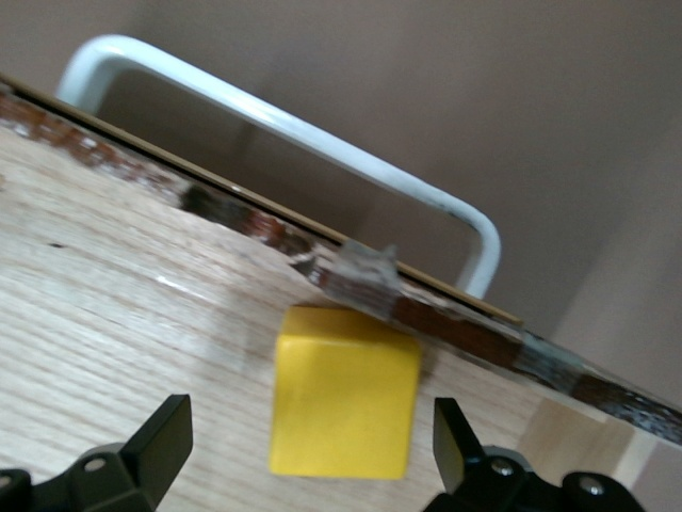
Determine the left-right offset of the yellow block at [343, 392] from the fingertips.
right: 0.4 inches
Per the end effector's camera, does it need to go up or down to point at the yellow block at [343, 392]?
up
